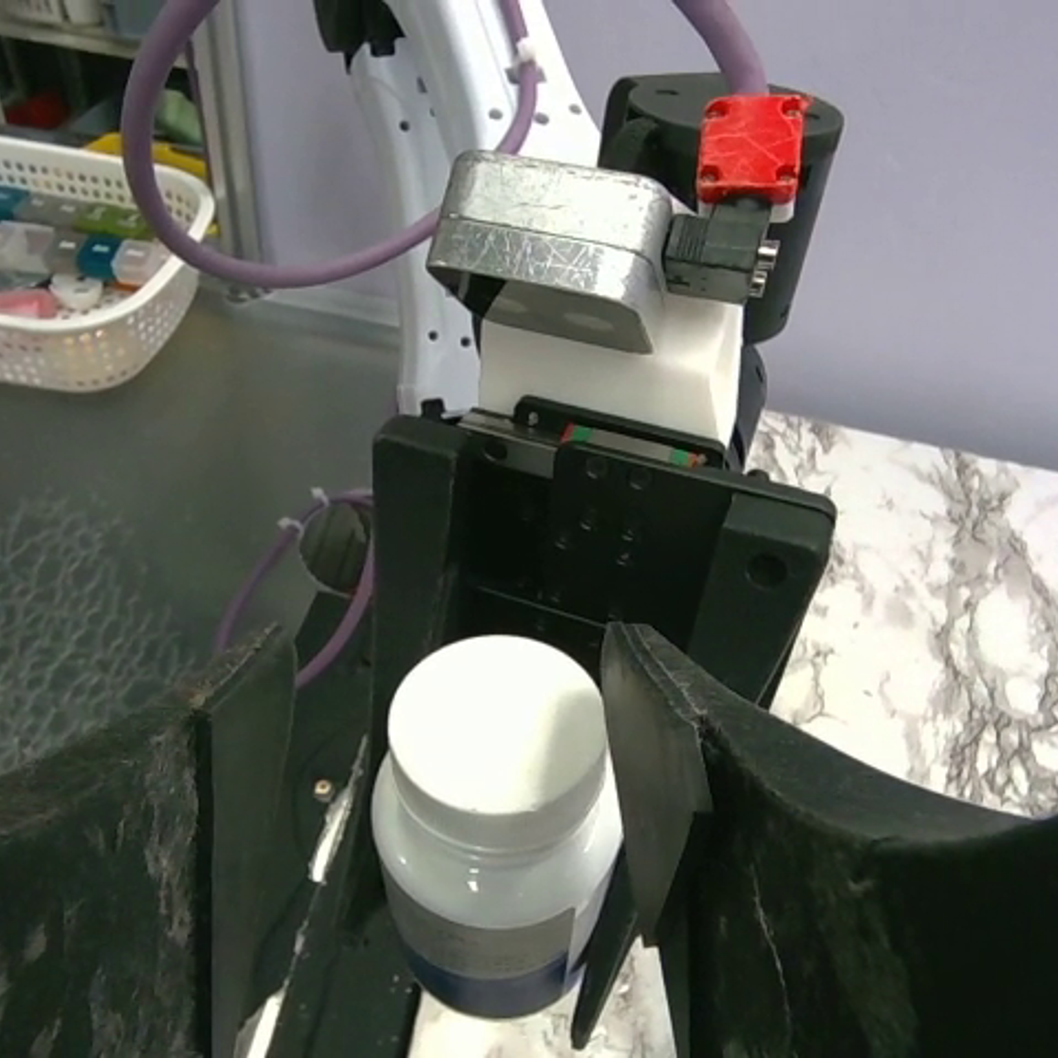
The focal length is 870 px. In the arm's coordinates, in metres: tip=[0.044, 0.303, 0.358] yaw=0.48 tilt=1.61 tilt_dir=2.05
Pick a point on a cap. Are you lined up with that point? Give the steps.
Cap: pixel (497, 728)
Where the gripper would land if lowered vertically: (444, 679)
Error right in the picture ≈ 0.009 m
Error up in the picture ≈ -0.010 m
Picture right, in the arm's axes = (cos(yaw), sin(yaw)) = (cos(0.48), sin(0.48)) = (0.887, 0.462)
Picture up, in the arm's axes = (-sin(yaw), cos(yaw)) = (-0.462, 0.887)
Move = error right × picture right + error up × picture up = 0.009 × (0.887, 0.462) + (-0.010) × (-0.462, 0.887) = (0.013, -0.005) m
Goal = tip + move = (0.044, 0.303) + (0.013, -0.005) = (0.057, 0.298) m
Distance to move = √(0.013² + (-0.005)²) = 0.014 m
Lined up (within 0.02 m)? 0.014 < 0.02, so yes
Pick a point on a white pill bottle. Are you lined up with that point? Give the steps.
White pill bottle: pixel (497, 825)
Where the gripper would land if lowered vertically: (444, 679)
Error right in the picture ≈ 0.009 m
Error up in the picture ≈ -0.027 m
Picture right, in the arm's axes = (cos(yaw), sin(yaw)) = (cos(0.48), sin(0.48)) = (0.887, 0.462)
Picture up, in the arm's axes = (-sin(yaw), cos(yaw)) = (-0.462, 0.887)
Move = error right × picture right + error up × picture up = 0.009 × (0.887, 0.462) + (-0.027) × (-0.462, 0.887) = (0.020, -0.020) m
Goal = tip + move = (0.044, 0.303) + (0.020, -0.020) = (0.064, 0.283) m
Distance to move = √(0.020² + (-0.020)²) = 0.028 m
Lined up (within 0.02 m)? 0.028 ≥ 0.02, so no
